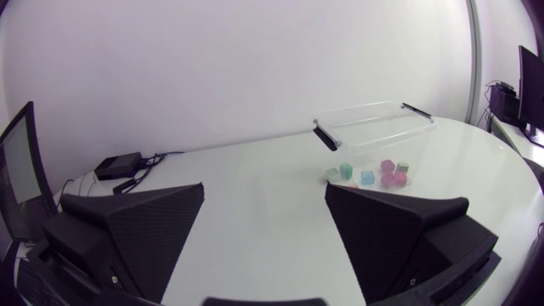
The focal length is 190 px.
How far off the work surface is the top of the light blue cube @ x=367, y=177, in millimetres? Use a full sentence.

Measured up from the work surface, the highest point of the light blue cube @ x=367, y=177 is at 100mm.

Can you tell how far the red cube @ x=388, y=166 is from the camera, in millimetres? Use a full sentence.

The estimated depth of the red cube @ x=388, y=166 from the camera is 336mm.

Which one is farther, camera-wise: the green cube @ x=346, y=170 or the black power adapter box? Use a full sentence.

Out of the green cube @ x=346, y=170 and the black power adapter box, the one further from the camera is the black power adapter box.

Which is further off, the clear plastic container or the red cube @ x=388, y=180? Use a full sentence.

Between the clear plastic container and the red cube @ x=388, y=180, the one lying at greater depth is the red cube.

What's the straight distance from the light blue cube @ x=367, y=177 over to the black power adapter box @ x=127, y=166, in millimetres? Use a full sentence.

In the real scene, the light blue cube @ x=367, y=177 and the black power adapter box @ x=127, y=166 are separated by 791mm, point to point.

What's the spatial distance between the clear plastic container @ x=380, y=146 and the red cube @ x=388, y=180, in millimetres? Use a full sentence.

The distance from the clear plastic container @ x=380, y=146 to the red cube @ x=388, y=180 is 135mm.

